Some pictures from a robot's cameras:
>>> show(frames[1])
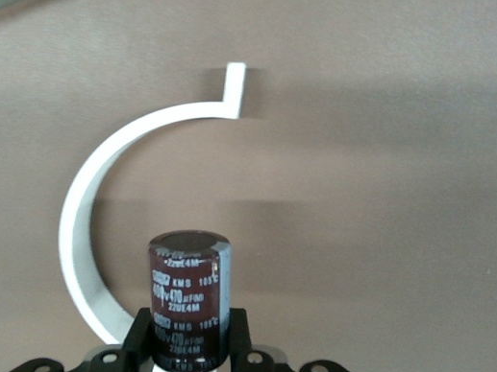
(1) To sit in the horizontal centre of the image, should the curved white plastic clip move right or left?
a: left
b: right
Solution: b: right
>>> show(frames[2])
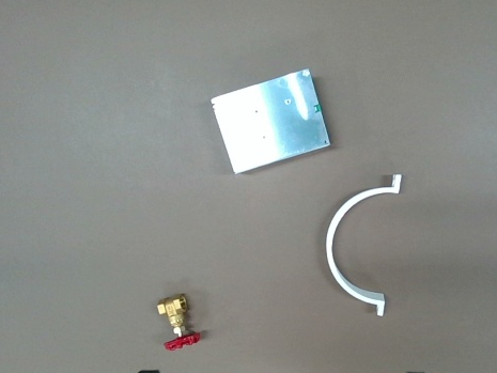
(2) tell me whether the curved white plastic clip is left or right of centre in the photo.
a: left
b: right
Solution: b: right
